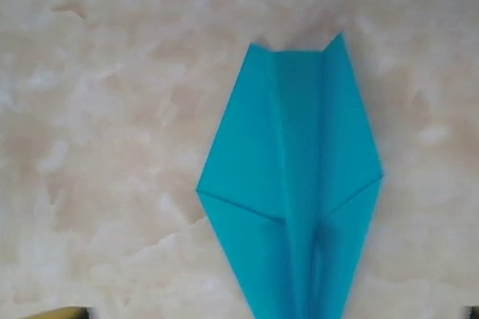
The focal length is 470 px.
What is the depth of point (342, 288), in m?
0.244
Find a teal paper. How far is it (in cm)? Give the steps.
Pixel: (292, 174)
Edge pixels: (197, 191), (362, 240)
Apparent span = sqrt((362 - 197)^2 + (240 - 191)^2) = 172 px
True span ≈ 9.3 cm
Depth = focal length * true span / apparent span = 470 * 9.3 / 172 = 25.4 cm
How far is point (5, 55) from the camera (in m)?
0.325
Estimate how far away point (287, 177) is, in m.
0.264
